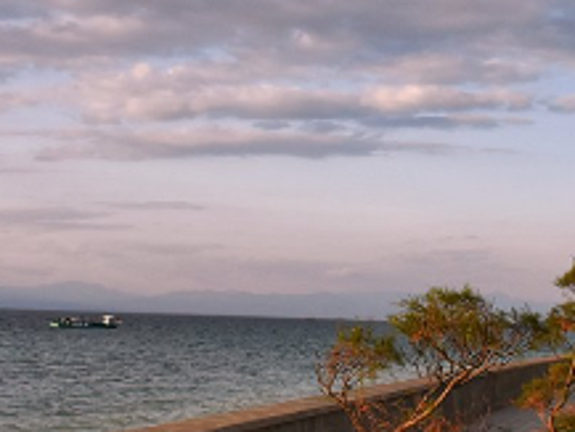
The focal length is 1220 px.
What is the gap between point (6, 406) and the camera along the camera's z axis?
48.2 metres

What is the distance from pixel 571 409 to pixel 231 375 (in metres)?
53.1

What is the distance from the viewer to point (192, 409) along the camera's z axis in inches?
1735

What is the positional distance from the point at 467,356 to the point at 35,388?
167 feet

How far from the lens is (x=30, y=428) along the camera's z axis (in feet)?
125

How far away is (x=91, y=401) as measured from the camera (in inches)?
1978

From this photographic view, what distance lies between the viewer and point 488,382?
25.5 meters

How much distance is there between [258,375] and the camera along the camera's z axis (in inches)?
2821

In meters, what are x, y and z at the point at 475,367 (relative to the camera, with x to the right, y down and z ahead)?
(1.47, 1.18, 9.44)

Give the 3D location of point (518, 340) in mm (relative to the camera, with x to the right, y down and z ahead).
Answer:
(2016, 1098, 10556)

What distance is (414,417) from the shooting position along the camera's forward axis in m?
7.76

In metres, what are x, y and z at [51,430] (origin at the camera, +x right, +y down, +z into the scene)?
(-6.68, 6.20, 36.88)

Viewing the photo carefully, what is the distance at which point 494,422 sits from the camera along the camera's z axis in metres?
22.6

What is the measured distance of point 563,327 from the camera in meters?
17.2
